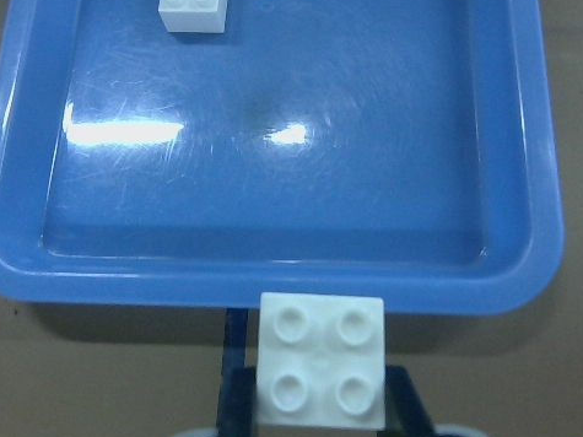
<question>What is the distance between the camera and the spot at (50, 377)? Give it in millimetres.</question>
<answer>Roughly 266 millimetres.</answer>
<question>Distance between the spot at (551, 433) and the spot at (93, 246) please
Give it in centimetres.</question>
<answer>22.3 centimetres</answer>
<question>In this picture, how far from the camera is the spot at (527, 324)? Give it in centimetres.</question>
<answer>It's about 25.5 centimetres away.</answer>
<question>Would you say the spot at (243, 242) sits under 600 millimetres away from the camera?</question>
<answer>Yep</answer>
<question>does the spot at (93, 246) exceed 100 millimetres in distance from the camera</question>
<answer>Yep</answer>
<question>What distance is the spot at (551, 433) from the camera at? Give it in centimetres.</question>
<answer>It's 24.3 centimetres away.</answer>
